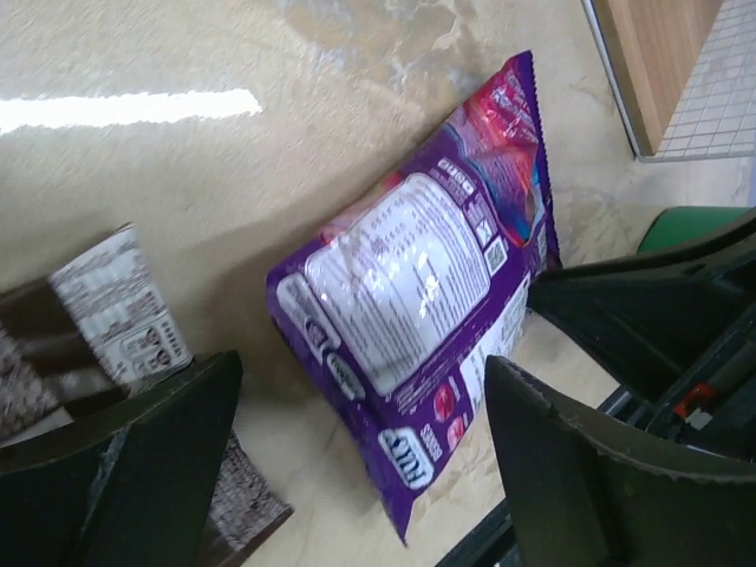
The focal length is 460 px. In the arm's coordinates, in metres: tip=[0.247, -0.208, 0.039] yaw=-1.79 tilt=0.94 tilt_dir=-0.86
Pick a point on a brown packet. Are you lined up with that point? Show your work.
Brown packet: pixel (90, 337)
Where the gripper would land if it went straight down: (360, 363)
Offset right in the image ≈ -0.071 m
Offset up in the image ≈ 0.017 m
Image right, in the arm's axes = (cos(yaw), sin(yaw)) = (cos(-1.79), sin(-1.79)) = (-0.217, -0.976)
Image up, in the arm's axes = (-sin(yaw), cos(yaw)) = (0.976, -0.217)
Move = offset right × image right + offset up × image up = -0.071 × (-0.217, -0.976) + 0.017 × (0.976, -0.217) = (0.032, 0.066) m
Goal = tip + move = (0.247, -0.208) + (0.032, 0.066) = (0.279, -0.142) m
Length of the move = √(0.032² + 0.066²) = 0.073 m
Lined up (within 0.02 m)? 0.073 ≥ 0.02, so no
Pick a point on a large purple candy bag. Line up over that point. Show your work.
Large purple candy bag: pixel (392, 306)
Where the gripper would land if it went straight down: (360, 363)
Offset right in the image ≈ 0.011 m
Offset up in the image ≈ 0.018 m
Image right, in the arm's axes = (cos(yaw), sin(yaw)) = (cos(-1.79), sin(-1.79)) = (-0.217, -0.976)
Image up, in the arm's axes = (-sin(yaw), cos(yaw)) = (0.976, -0.217)
Move = offset right × image right + offset up × image up = 0.011 × (-0.217, -0.976) + 0.018 × (0.976, -0.217) = (0.015, -0.015) m
Goal = tip + move = (0.247, -0.208) + (0.015, -0.015) = (0.262, -0.223) m
Length of the move = √(0.015² + (-0.015)²) = 0.021 m
Lined up before the move (within 0.02 m)? 0.021 ≥ 0.02, so no
